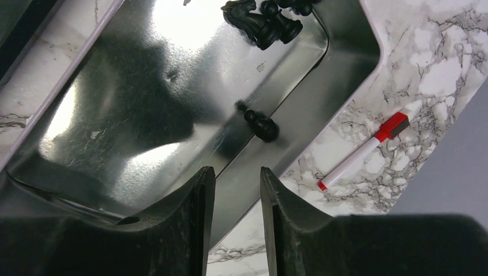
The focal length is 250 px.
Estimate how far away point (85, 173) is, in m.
0.15
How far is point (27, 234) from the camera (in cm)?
3.2
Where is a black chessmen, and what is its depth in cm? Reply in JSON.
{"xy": [290, 26], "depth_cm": 14.3}
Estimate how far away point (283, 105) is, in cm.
17.9
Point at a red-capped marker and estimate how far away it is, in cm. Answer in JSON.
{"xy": [397, 123], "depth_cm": 23.0}
